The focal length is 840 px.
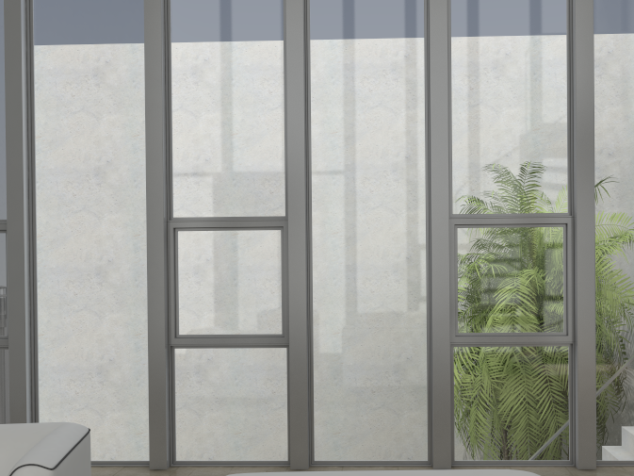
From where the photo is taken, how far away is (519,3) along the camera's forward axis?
5.39 metres

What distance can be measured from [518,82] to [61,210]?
10.2 feet

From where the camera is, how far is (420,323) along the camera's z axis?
538 centimetres

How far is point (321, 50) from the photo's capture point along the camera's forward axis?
5.50 m

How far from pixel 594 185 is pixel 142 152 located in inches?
116

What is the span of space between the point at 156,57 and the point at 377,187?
1637 mm

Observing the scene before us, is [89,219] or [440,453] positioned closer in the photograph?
[440,453]

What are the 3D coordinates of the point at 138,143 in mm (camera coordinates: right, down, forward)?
(-1171, -615, 5587)

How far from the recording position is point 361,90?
547 centimetres

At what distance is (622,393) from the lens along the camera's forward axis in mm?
5247

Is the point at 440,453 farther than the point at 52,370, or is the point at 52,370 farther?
the point at 52,370

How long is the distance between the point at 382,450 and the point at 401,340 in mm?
725

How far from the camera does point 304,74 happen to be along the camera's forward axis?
543 cm

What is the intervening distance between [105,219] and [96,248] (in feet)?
0.66

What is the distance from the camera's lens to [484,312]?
534cm

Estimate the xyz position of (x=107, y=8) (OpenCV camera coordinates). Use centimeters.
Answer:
(-137, -150, 563)

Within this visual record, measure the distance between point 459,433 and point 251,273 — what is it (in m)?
1.71

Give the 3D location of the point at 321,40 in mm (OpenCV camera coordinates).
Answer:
(33, -1283, 5500)

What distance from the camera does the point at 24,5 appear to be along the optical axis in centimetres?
563

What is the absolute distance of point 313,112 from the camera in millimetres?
5491
